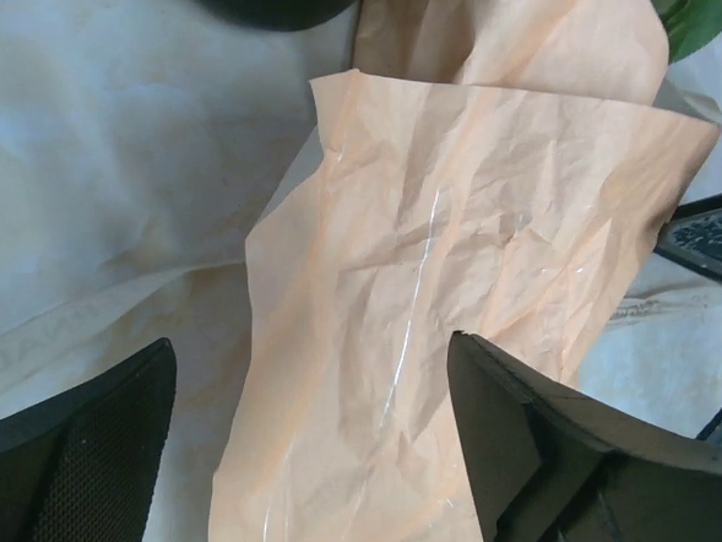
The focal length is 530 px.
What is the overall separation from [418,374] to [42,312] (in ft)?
0.434

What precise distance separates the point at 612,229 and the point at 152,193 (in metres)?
0.187

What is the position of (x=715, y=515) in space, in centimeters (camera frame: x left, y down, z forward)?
(-3.5, 2.4, 5.4)

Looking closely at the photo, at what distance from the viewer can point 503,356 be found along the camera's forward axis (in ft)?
0.408

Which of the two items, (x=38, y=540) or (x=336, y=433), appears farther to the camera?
(x=336, y=433)

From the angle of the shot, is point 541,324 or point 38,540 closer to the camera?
point 38,540

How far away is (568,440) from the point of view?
8.3 centimetres

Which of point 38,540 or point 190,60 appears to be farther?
point 190,60

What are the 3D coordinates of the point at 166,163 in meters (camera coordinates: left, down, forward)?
(0.073, -0.040, 0.193)

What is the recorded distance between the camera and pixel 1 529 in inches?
2.42

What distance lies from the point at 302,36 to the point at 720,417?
0.451 metres

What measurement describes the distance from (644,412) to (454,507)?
0.239 metres

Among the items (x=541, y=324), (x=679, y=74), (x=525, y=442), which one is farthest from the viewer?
(x=679, y=74)

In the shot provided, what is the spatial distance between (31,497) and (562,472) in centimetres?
7.9

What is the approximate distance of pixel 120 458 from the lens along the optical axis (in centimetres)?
10.1

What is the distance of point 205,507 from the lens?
208 mm

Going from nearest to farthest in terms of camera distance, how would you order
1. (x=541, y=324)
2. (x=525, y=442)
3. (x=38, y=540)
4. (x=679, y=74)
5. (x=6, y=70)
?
(x=38, y=540), (x=525, y=442), (x=6, y=70), (x=541, y=324), (x=679, y=74)

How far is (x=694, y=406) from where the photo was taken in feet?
1.404

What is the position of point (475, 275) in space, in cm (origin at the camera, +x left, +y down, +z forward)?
(-4.0, 0.2, 19.0)

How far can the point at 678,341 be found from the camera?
1.336 ft

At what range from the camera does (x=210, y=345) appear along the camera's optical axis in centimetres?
20.6

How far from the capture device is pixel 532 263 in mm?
204

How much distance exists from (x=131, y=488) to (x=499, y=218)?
14.2 centimetres
